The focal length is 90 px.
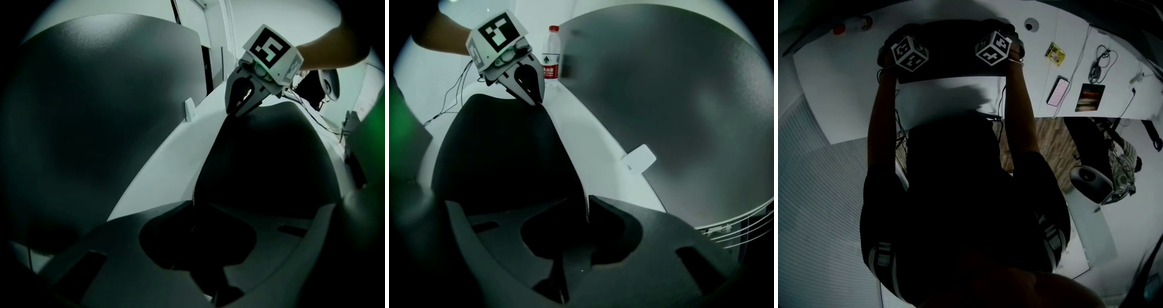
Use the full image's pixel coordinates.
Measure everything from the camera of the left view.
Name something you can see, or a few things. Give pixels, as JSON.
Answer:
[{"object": "thin black desk mat", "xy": [265, 163]}]

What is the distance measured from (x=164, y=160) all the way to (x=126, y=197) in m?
0.106

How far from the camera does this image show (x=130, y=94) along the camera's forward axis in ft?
0.356

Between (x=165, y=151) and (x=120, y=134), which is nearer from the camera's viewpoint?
(x=120, y=134)

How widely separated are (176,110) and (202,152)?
12.5 centimetres

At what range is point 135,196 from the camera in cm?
14.5

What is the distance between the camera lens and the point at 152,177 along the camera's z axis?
0.545 feet

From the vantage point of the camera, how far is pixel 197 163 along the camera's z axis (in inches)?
6.63

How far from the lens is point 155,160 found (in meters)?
0.191

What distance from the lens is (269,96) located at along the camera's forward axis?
32.6 cm

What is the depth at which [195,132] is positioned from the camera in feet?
0.747

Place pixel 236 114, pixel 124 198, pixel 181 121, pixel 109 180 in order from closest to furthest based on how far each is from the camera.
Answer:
1. pixel 109 180
2. pixel 124 198
3. pixel 236 114
4. pixel 181 121

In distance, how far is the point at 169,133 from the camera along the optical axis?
0.732ft

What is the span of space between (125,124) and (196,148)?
13.8 cm

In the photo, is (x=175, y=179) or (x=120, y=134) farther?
(x=175, y=179)

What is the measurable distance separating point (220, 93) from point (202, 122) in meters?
0.274

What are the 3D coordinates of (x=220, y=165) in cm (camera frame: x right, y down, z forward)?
(4.9, 2.1, 15.6)

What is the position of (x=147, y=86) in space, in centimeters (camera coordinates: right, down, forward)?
(-7.8, -11.5, 12.7)
